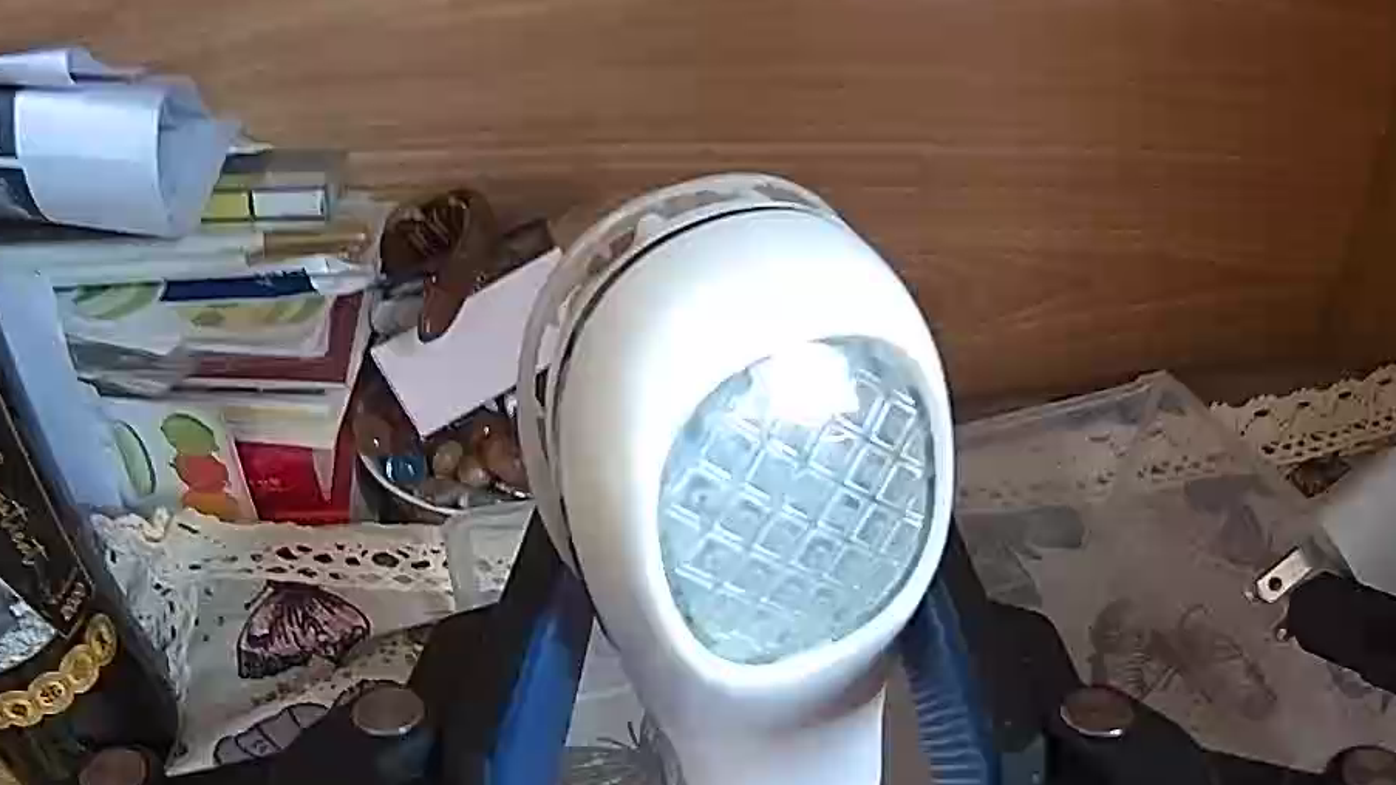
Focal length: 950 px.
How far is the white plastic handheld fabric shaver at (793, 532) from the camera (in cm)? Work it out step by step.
Physical size ≈ 4.3 cm
Endpoints: (597, 616), (951, 465)
Apparent size = sqrt((951 - 597)^2 + (616 - 465)^2) = 385 px
Distance = focal length * physical size / apparent size = 950 * 4.3 / 385 = 10.6 cm
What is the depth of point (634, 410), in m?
0.095
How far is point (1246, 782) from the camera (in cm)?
6.9
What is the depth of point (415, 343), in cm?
28.9
